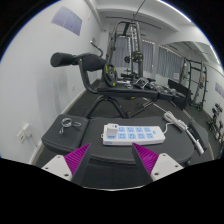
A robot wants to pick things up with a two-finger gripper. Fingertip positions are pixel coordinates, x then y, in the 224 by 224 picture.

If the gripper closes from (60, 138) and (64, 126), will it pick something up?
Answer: Yes

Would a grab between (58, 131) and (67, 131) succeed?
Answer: Yes

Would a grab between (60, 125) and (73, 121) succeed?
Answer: Yes

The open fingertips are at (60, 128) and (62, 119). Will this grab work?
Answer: No

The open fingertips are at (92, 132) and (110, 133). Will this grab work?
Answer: No

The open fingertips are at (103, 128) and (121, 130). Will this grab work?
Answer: Yes

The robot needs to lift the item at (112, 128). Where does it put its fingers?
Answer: [[104, 129], [120, 134]]

